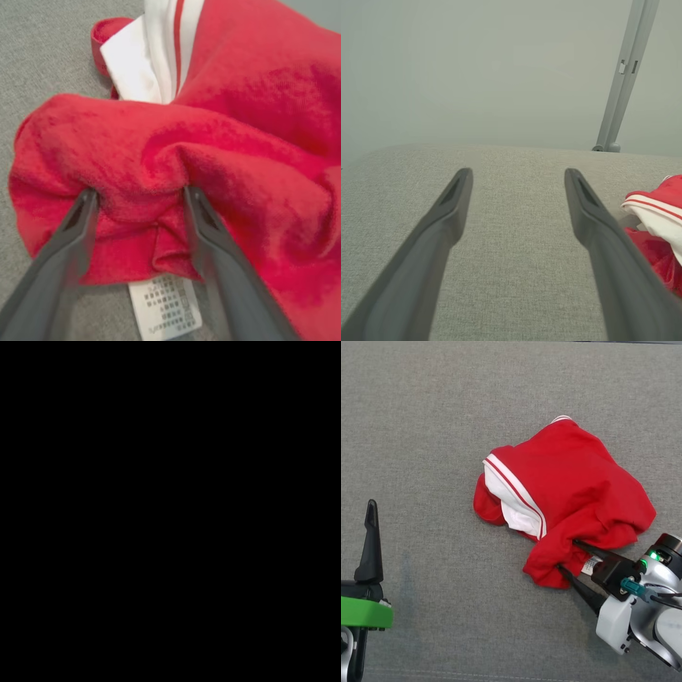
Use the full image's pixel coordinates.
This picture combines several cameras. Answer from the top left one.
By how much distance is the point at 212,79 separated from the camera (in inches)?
4.64

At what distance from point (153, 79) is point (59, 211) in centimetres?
8.1

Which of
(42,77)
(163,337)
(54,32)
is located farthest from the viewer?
(54,32)

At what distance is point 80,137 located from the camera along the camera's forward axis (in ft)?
0.335

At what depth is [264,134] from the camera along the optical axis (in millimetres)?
117

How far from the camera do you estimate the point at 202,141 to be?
0.363 feet

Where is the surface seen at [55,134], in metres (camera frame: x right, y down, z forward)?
(-0.046, -0.014, 0.103)

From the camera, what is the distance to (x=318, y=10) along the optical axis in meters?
0.543

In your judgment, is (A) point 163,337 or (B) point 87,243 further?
(A) point 163,337

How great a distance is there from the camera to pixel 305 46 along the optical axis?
4.53 inches

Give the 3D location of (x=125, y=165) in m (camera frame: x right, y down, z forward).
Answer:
(-0.017, -0.002, 0.100)

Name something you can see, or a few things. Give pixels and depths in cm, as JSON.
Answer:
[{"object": "garment", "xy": [273, 113], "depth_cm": 11.5}]

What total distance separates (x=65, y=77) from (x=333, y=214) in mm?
156

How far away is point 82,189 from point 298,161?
8.7 cm

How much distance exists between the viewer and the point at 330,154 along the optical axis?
117mm

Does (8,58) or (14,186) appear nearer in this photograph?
(14,186)

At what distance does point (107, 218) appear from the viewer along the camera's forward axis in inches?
4.31

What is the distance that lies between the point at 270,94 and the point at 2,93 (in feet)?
0.469
